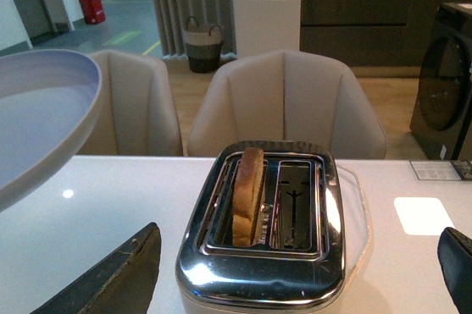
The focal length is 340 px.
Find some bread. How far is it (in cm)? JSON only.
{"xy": [249, 178], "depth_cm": 31.7}
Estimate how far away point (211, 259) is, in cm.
28.2
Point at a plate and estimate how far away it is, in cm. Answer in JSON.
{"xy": [49, 87], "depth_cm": 32.1}
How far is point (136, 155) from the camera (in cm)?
94.9
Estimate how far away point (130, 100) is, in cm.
92.0
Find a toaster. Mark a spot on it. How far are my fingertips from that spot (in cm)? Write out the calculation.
Where the fingertips would meet: pixel (297, 237), depth ≈ 10.0 cm
Toaster: pixel (263, 300), depth ≈ 25.4 cm
Forward = object depth - fingertip depth = 25.4 - 10.0 = 15.4 cm
Right of the fingertips ≈ -1.4 cm
Down from the fingertips ≈ 8.3 cm
Distance = √(forward² + right² + down²) = √(15.4² + (-1.4)² + 8.3²) = 17.6 cm
